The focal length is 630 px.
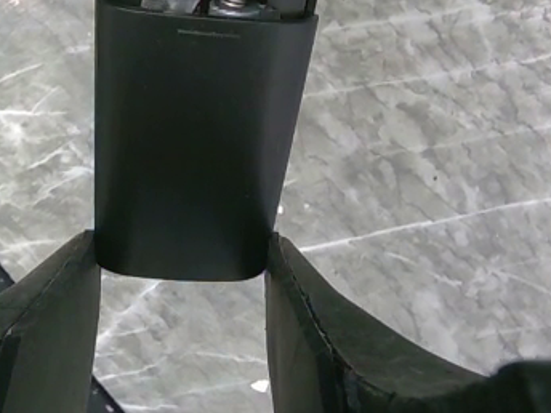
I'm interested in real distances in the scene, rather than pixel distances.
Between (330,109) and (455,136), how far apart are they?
0.064 metres

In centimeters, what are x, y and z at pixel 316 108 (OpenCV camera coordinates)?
(1.9, -4.7, 30.1)

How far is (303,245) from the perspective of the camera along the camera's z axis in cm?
32.8

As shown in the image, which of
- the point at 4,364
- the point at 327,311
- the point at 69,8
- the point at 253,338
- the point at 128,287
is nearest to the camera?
the point at 4,364

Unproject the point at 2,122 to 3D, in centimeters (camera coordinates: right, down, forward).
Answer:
(-12.8, -3.9, 28.2)

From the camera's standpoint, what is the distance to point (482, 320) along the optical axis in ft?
1.183

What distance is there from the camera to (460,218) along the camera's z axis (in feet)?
1.099

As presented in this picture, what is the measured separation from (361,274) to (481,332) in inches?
3.11

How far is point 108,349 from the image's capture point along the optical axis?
0.336 m

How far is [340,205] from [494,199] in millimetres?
79

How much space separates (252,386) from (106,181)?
25.3 centimetres

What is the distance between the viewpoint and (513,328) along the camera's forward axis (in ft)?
1.198

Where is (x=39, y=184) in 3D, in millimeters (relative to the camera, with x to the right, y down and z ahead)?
(-115, -10, 296)

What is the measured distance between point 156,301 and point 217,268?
198mm

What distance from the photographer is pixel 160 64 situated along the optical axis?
11.2 cm

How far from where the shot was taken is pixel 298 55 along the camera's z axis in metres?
0.117

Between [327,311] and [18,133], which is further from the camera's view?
[18,133]

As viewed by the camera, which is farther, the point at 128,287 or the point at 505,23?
the point at 128,287

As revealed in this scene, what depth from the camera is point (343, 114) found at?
0.305 m

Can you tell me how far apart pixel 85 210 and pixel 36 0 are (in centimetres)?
10.2

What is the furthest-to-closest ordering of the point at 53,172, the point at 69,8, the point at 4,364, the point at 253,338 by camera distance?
1. the point at 253,338
2. the point at 53,172
3. the point at 69,8
4. the point at 4,364

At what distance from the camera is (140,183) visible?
126mm

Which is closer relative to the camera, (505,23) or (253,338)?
(505,23)
